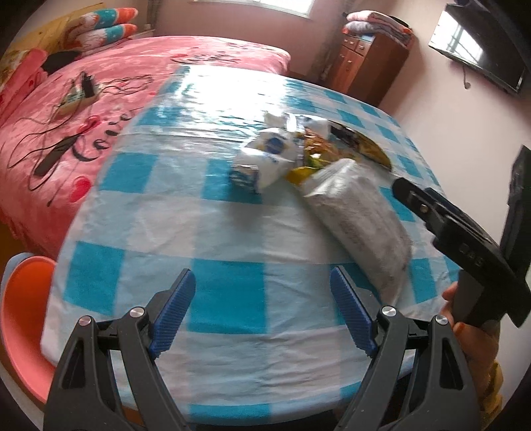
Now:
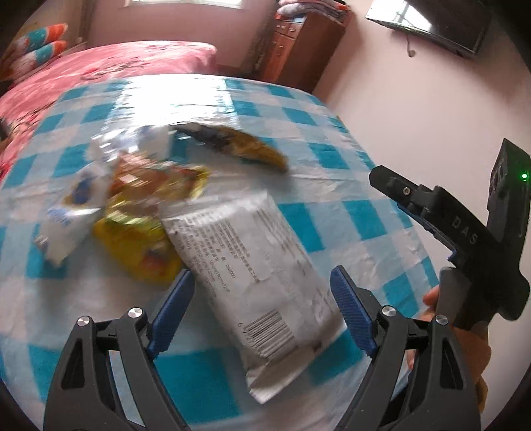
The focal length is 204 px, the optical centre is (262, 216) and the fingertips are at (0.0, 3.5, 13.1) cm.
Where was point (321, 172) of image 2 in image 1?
[408, 176]
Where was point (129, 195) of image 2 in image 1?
[326, 157]
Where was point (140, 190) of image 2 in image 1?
[333, 156]
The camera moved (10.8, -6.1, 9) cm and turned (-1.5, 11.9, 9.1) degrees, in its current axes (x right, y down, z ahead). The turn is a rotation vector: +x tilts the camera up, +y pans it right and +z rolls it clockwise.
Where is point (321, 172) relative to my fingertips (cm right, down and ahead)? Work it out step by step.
Match in image 1: (408, 176)
Lens distortion: too large to triangulate
Depth ~ 25.5 cm
Right of the camera ~ 7.8 cm
Down from the camera ~ -5.8 cm
From the fingertips = (right, down, depth) - fingertips = (7.8, -5.8, 25.5) - (0.0, 3.5, 13.1) = (7.8, -9.3, 12.4) cm
Between the fingers? no
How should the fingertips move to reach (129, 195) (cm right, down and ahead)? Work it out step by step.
Match in image 1: (326, 157)
Lens distortion: too large to triangulate
Depth ~ 12.1 cm
Right of the camera ~ -9.4 cm
Down from the camera ~ -1.5 cm
From the fingertips = (right, down, depth) - fingertips = (-9.4, -1.5, 12.1) - (0.0, 3.5, 13.1) = (-9.4, -5.0, -1.0) cm
Between the fingers? no
